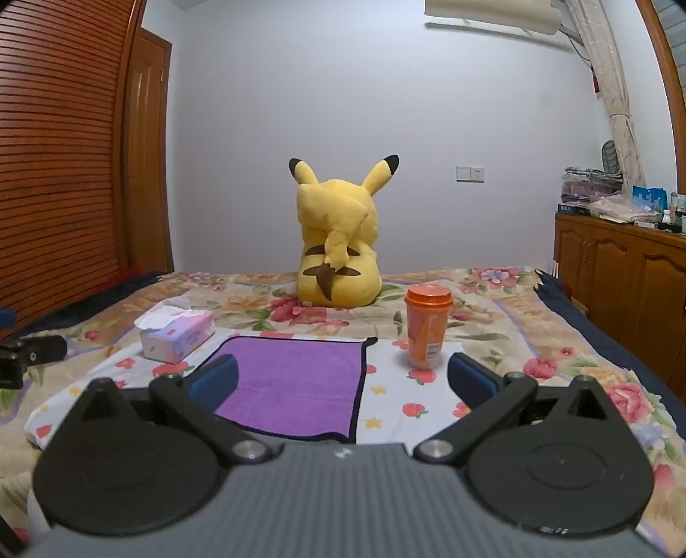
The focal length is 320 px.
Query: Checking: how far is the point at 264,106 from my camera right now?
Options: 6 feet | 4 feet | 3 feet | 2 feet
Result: 6 feet
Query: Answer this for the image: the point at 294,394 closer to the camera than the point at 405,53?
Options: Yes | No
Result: Yes
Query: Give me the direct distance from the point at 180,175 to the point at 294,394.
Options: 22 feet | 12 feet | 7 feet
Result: 7 feet
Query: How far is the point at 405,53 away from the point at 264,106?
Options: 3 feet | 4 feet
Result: 3 feet
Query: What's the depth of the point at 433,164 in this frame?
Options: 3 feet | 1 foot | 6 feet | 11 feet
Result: 6 feet
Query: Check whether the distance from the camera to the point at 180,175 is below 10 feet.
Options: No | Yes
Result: Yes
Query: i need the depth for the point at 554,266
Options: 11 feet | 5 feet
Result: 5 feet
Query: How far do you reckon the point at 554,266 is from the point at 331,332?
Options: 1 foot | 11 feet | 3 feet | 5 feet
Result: 5 feet
